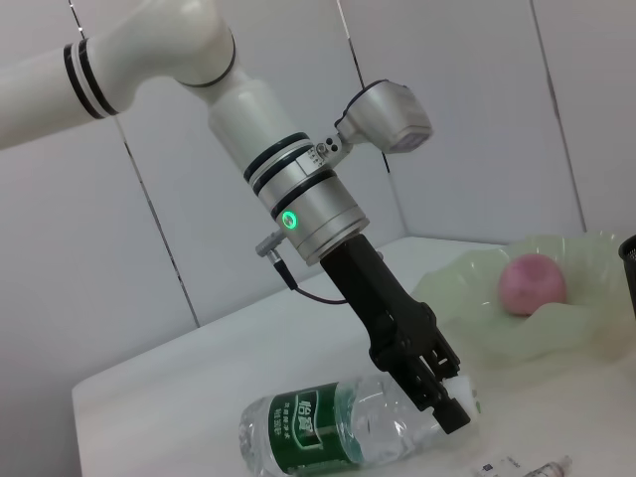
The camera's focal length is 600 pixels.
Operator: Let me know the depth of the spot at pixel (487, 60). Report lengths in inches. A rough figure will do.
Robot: Depth: 30 inches.
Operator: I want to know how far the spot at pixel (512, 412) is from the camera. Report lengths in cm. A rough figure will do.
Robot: Approximately 46 centimeters.
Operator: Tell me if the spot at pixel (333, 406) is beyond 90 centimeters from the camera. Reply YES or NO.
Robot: NO
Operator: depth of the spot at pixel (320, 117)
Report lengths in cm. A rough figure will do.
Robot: I'd estimate 103 centimeters.
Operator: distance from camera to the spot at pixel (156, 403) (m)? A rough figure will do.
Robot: About 0.71 meters from the camera.
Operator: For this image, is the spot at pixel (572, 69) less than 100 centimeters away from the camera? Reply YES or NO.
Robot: YES
